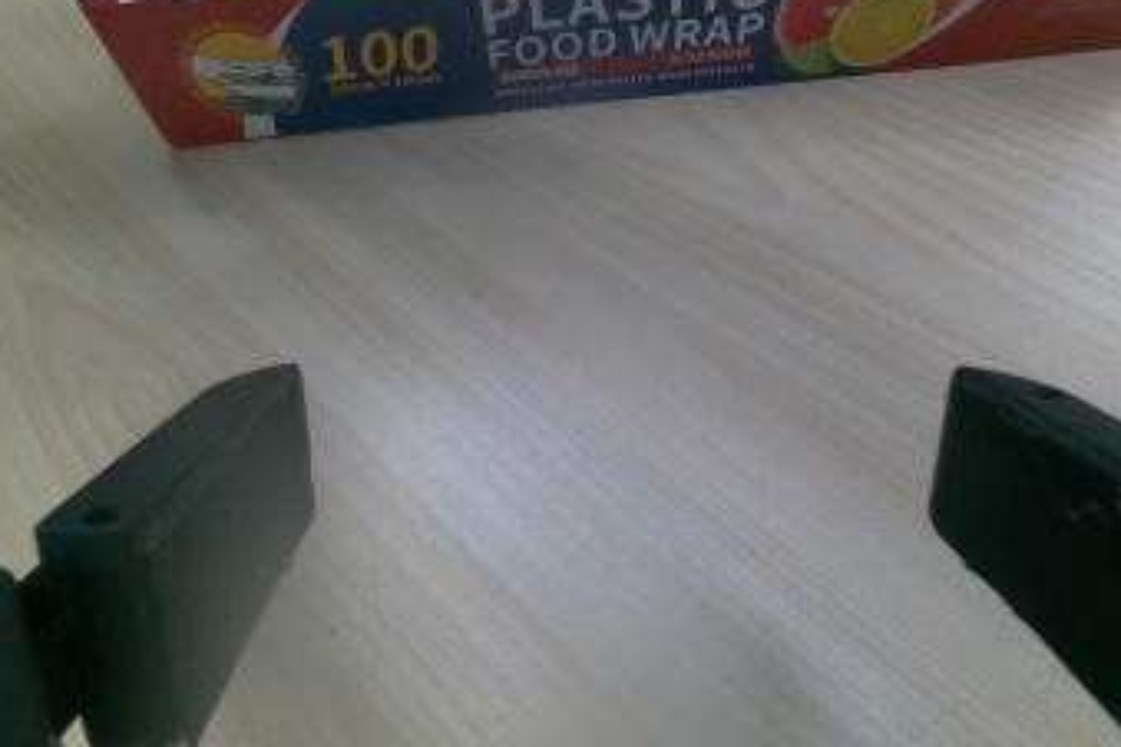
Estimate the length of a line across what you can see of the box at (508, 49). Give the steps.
True size: about 30.7 cm
Opposite edges: (107, 49), (1106, 49)
Size in pixels = 1106 - 107 = 999 px
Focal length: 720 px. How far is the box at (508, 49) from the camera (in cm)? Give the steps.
Depth = focal length * true size / size in pixels = 720 * 30.7 / 999 = 22.1 cm
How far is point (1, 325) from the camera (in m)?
0.20
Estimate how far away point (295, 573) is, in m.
0.16
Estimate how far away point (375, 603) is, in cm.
15.3
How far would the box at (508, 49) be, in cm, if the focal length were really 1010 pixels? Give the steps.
Depth = focal length * true size / size in pixels = 1010 * 30.7 / 999 = 31.0 cm
